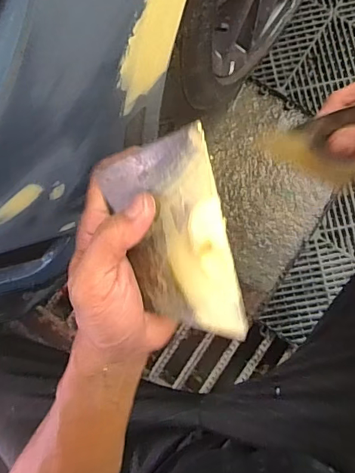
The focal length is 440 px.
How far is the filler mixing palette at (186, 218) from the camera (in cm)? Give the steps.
Edges: (186, 126), (240, 341)
Physical size ~ 13.5 cm
Size in the image = sqrt((240 - 186)**2 + (341 - 126)**2) = 222 px
Distance = focal length * physical size / size in the image = 440 * 13.5 / 222 = 26.8 cm
